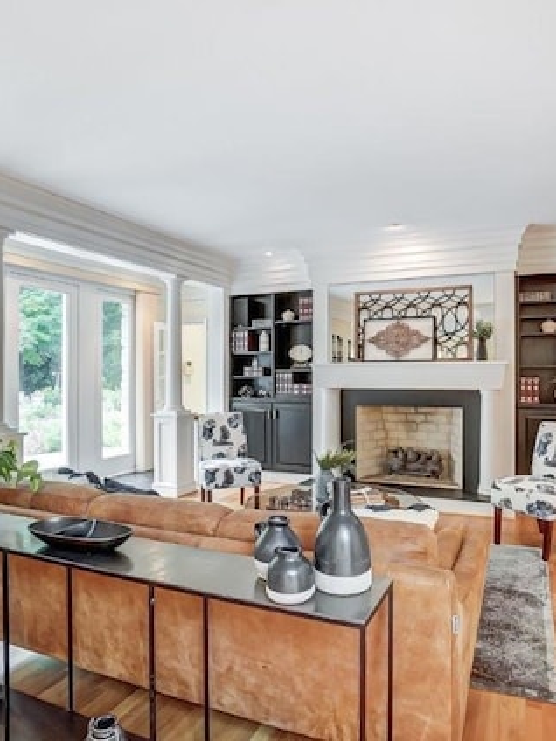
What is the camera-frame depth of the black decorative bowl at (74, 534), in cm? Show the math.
Edge pixels: (28, 526), (129, 538)
Real size across the line of sight: about 36.4 cm
Size in pixels = sqrt((129 - 28)^2 + (538 - 526)^2) = 102 px
Focal length: about 520 px
Depth = focal length * real size / size in pixels = 520 * 36.4 / 102 = 185.6 cm
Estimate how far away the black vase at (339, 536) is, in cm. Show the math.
Edge pixels: (335, 477), (347, 596)
Real size across the line of sight: about 31.8 cm
Size in pixels = sqrt((347 - 335)^2 + (596 - 477)^2) = 120 px
Depth = focal length * real size / size in pixels = 520 * 31.8 / 120 = 137.8 cm
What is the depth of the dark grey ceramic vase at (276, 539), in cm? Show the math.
Edge pixels: (254, 563), (299, 538)
Real size across the line of sight: about 14.9 cm
Size in pixels = sqrt((299 - 254)^2 + (563 - 538)^2) = 51 px
Depth = focal length * real size / size in pixels = 520 * 14.9 / 51 = 151.9 cm
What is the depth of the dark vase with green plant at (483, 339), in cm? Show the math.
Edge pixels: (485, 320), (479, 360)
Real size across the line of sight: about 39.0 cm
Size in pixels = sqrt((485 - 479)^2 + (360 - 320)^2) = 40 px
Depth = focal length * real size / size in pixels = 520 * 39.0 / 40 = 507.0 cm
